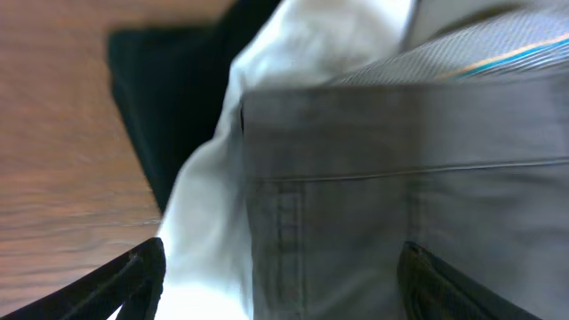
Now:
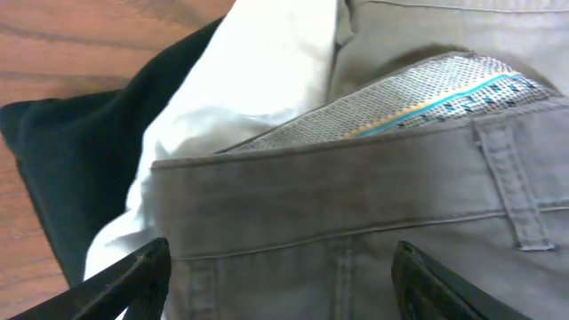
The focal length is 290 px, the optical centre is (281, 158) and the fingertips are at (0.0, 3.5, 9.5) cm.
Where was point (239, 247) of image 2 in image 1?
[325, 174]
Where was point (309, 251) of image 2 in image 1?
[390, 183]
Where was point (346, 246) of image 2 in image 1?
[423, 182]
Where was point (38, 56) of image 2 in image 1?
out of view
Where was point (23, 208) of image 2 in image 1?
[116, 129]
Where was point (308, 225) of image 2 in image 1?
[393, 159]
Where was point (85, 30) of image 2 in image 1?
out of view
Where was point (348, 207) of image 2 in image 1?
[431, 146]
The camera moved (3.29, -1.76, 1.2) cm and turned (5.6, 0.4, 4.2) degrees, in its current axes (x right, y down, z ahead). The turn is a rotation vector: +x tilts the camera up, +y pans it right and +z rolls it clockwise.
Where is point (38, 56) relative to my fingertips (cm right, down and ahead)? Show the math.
Match in image 1: out of view, so can't triangulate
Estimated depth ≈ 14.3 cm
Right of the camera ≈ -12.2 cm
Down from the camera ≈ -5.1 cm
Offset = (right, down, depth) − fingertips = (-12.2, -5.1, 14.3) − (0.0, 3.5, 9.5) = (-12.2, -8.6, 4.8) cm
Between the fingers? no
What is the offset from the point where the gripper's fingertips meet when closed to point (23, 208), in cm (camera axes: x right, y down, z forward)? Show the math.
Match in image 1: (116, 129)
Lens distortion: small
Without the rotation = (116, 129) rotated by (-5.6, -0.4, -4.2) degrees = (113, 170)
Parallax in x = 113 − 23 = 90 px
Pixels from centre = 113 − 281 = -168 px
Depth = (focal length × move right − pixels from centre × move ahead) / parallax = (290 × 3.29 − (-168) × 1.2) / 90 = (954.1 − (-201.6)) / 90 = 1155.7 / 90 = 12.8 cm
Right of the camera ≈ -11.6 cm
Down from the camera ≈ 2.2 cm
Offset = (right, down, depth) − fingertips = (-11.6, 2.2, 12.8) − (0.0, 3.5, 9.5) = (-11.6, -1.3, 3.3) cm
Between the fingers? no
